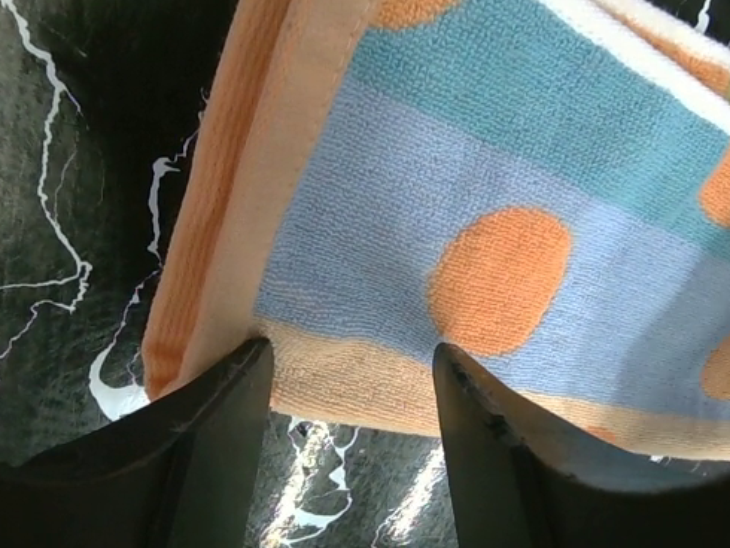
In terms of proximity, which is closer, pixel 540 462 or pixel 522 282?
pixel 540 462

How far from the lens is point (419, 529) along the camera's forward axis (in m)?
0.223

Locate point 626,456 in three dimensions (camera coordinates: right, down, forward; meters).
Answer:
(0.036, 0.025, 0.080)

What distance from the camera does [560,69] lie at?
0.434ft

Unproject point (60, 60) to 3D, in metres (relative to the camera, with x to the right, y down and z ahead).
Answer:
(-0.054, -0.038, 0.102)

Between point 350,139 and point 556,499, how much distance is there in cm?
8.6

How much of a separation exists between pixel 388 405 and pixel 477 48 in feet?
0.322

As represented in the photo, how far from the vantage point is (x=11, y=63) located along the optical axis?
100 mm

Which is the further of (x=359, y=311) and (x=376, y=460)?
(x=376, y=460)

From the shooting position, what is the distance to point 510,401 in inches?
4.04

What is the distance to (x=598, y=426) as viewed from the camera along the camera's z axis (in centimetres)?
20.5

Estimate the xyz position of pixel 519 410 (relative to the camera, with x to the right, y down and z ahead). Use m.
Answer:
(0.026, 0.023, 0.097)

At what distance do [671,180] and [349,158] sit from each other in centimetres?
9.6

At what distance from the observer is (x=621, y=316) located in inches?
7.30

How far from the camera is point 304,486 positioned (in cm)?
18.6

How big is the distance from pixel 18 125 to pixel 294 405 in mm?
92

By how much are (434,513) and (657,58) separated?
169 millimetres

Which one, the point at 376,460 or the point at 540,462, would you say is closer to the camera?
the point at 540,462

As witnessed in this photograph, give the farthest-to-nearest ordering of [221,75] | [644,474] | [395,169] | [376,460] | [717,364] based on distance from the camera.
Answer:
[717,364], [376,460], [395,169], [221,75], [644,474]

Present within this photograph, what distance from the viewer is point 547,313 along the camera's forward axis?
0.171 m

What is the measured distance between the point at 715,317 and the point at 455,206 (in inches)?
4.88

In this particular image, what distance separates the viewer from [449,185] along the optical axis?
0.138 metres

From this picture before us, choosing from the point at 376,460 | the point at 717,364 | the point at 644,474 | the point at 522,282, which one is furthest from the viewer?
the point at 717,364
